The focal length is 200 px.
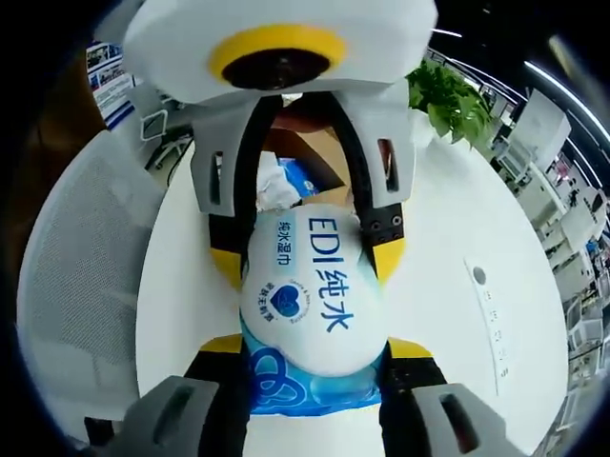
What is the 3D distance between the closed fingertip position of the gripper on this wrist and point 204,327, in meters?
0.18

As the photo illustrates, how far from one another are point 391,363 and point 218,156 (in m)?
0.13

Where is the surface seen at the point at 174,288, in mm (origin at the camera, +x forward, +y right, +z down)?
(230, -199, 61)

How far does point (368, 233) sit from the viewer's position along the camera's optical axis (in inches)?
4.03

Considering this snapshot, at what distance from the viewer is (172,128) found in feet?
3.73

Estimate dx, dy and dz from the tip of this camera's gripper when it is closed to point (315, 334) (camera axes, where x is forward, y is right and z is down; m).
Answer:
(-0.044, -0.012, -0.016)

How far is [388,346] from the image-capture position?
0.09 meters

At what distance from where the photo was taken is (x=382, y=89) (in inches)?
2.32

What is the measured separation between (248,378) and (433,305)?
0.28 metres

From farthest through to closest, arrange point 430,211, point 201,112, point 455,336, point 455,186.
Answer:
1. point 455,186
2. point 430,211
3. point 455,336
4. point 201,112

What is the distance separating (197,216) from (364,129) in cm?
31.6

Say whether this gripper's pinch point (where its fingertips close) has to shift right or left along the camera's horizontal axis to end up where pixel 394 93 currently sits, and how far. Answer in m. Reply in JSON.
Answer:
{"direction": "right", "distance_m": 0.021}

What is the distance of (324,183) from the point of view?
27.7 centimetres

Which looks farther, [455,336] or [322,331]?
[455,336]

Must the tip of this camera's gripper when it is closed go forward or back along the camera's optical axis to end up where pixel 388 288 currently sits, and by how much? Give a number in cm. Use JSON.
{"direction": "forward", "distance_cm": 14.0}

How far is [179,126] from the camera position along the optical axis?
1167mm

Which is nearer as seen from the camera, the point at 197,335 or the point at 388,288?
the point at 197,335

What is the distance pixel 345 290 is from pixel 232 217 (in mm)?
69

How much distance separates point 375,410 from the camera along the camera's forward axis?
0.18 metres

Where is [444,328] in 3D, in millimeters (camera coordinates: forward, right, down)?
(239, 194, 125)

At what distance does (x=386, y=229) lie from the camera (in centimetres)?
10.1

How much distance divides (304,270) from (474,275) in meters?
0.37

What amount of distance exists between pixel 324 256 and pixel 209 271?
210 millimetres

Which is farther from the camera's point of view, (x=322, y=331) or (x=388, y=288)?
(x=388, y=288)

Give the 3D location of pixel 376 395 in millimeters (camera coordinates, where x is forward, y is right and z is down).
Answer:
(84, 33, 82)

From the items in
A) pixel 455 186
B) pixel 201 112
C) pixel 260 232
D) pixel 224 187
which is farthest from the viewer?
pixel 455 186

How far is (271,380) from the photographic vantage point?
7.6 centimetres
